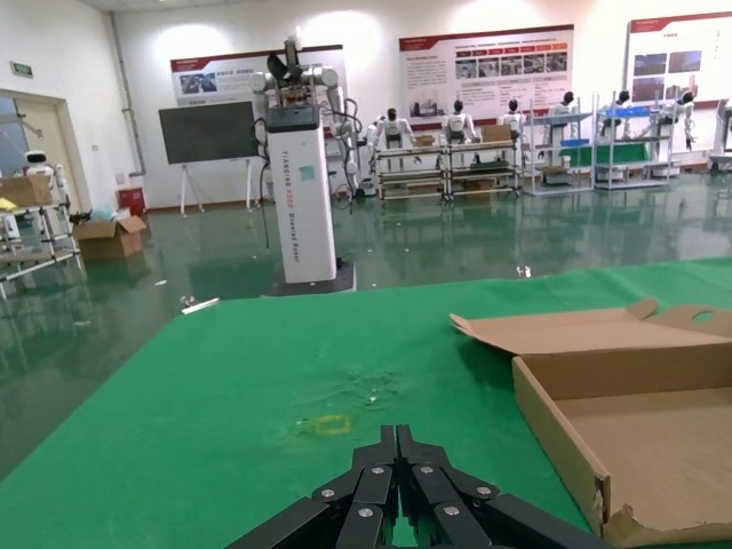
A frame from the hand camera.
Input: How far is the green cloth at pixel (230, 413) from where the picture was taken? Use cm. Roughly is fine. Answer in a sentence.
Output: The camera is separated from the green cloth at pixel (230, 413) by 55 cm.
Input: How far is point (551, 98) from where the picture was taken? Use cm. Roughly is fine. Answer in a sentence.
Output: The camera is separated from point (551, 98) by 631 cm.
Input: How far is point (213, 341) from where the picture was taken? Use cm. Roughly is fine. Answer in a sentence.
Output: The camera is separated from point (213, 341) by 75 cm.
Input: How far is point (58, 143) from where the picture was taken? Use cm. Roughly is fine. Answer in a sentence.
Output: The camera is separated from point (58, 143) by 561 cm.
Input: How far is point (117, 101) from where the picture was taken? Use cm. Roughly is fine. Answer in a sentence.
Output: The camera is separated from point (117, 101) by 641 cm.
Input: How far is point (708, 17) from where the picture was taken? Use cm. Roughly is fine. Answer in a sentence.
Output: The camera is separated from point (708, 17) by 591 cm.
